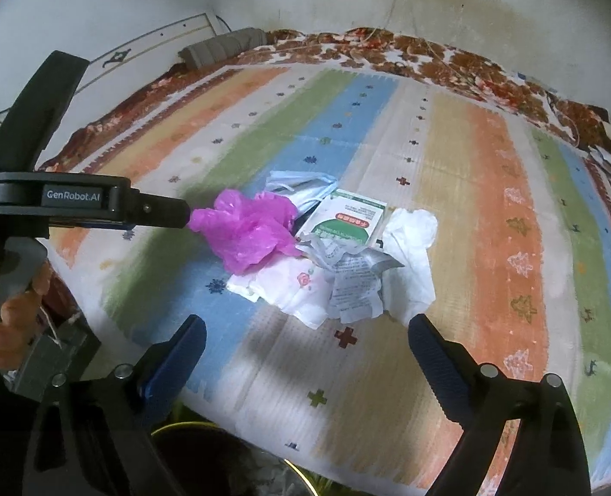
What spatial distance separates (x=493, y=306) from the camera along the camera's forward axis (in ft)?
0.75

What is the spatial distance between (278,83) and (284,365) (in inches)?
26.98

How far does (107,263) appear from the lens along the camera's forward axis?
30.3cm

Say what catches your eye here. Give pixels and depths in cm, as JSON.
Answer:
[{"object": "striped bedspread", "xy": [493, 240], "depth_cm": 28.0}, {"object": "green-and-white packet", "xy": [344, 221], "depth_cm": 27.9}, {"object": "flowered white wrapper", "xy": [290, 285], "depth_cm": 25.1}, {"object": "creased printed paper", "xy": [354, 290], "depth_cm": 22.5}]

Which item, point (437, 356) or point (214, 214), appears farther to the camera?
point (214, 214)

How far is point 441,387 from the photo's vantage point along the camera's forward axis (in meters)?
0.07

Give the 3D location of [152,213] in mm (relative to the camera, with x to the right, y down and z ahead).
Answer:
(-88, -20, 133)

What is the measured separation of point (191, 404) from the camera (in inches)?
8.30

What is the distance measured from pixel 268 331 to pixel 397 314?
0.12m

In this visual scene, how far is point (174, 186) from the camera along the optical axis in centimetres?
38.2

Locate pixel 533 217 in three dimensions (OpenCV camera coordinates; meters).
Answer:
(0.359, -0.047, 0.298)

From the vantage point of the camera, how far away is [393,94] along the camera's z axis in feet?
1.77

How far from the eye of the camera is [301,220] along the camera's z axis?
1.019 feet

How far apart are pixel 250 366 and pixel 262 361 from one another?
0.042 feet

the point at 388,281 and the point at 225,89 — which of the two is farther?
the point at 225,89

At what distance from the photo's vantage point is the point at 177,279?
279 mm

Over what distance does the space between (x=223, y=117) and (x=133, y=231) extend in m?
0.33

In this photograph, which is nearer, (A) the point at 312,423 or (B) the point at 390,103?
(A) the point at 312,423
